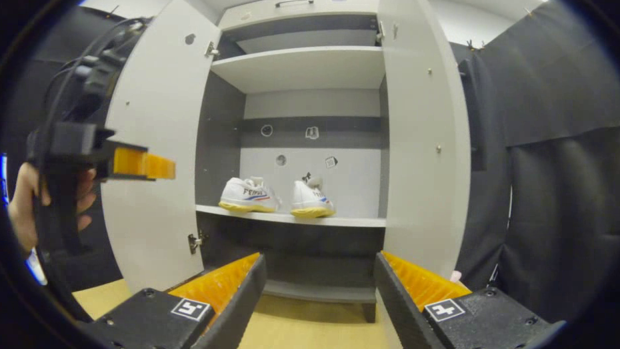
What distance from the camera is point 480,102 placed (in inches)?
32.41

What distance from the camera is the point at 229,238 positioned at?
0.63 m

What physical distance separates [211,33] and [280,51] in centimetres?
25.5

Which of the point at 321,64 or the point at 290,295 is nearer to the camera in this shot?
the point at 290,295

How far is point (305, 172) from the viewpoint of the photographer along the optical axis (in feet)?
2.32

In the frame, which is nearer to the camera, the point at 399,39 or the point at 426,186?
the point at 426,186

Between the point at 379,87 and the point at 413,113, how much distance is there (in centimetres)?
46.8

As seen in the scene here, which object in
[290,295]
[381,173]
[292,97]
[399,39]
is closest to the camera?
[399,39]

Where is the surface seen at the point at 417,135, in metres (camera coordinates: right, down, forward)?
(0.132, -0.054, 0.235)

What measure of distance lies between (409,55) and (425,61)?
6.8 centimetres

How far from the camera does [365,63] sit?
48.8cm

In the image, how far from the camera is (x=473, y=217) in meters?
0.82

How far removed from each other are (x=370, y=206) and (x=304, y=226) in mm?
224

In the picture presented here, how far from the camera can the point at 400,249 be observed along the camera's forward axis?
27.9cm

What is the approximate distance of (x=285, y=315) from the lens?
445 mm

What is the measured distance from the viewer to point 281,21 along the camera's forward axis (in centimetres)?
48.4

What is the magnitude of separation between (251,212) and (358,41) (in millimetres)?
682

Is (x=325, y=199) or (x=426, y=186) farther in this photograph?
(x=325, y=199)

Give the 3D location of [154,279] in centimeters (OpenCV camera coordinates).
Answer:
(-33.3, 25.2, 30.4)

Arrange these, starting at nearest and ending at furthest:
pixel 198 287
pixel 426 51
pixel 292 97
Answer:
pixel 198 287 → pixel 426 51 → pixel 292 97

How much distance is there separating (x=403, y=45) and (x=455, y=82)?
0.17 metres

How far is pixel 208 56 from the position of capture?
476 millimetres

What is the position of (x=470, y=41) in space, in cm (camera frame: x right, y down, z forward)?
(105.7, -101.2, 82.4)
